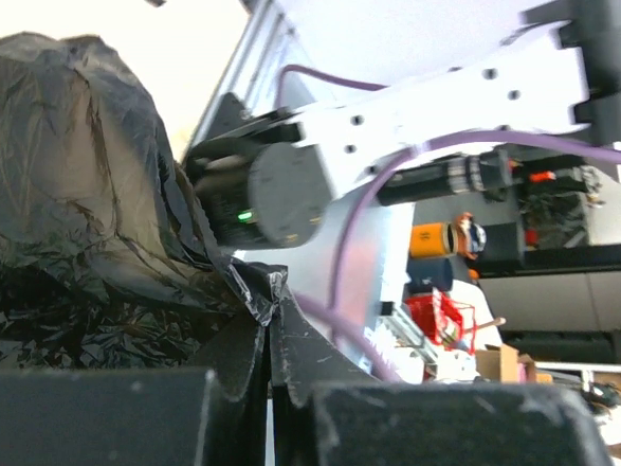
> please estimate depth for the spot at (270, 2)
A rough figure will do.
It's roughly 70cm from the lens.
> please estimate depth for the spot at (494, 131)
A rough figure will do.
It's roughly 30cm from the lens.
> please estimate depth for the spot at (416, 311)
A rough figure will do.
It's roughly 291cm from the lens.
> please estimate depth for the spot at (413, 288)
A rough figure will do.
It's roughly 301cm from the lens.
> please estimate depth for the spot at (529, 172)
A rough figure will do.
It's roughly 539cm from the lens.
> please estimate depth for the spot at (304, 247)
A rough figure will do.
It's roughly 70cm from the lens.
